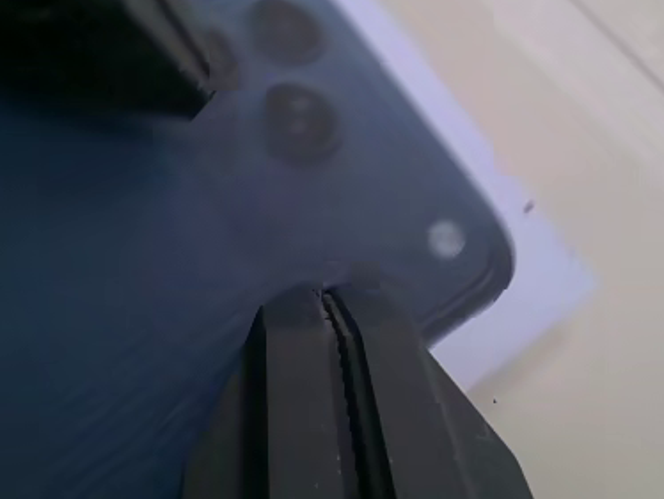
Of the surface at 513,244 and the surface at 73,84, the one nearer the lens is the surface at 73,84.
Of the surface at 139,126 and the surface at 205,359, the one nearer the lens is the surface at 205,359.
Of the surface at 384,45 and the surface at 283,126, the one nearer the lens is the surface at 283,126.
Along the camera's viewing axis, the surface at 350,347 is 7.5 cm out.
